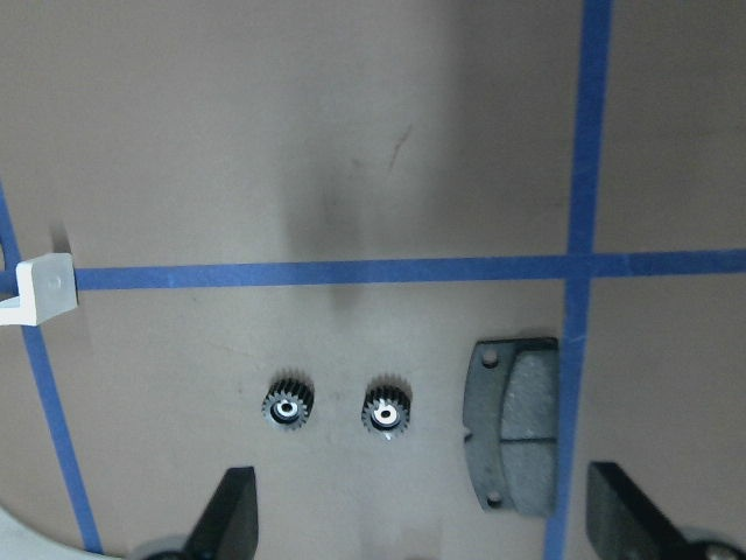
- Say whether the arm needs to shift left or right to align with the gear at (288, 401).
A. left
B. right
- A
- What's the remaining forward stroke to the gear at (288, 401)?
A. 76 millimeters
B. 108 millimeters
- A
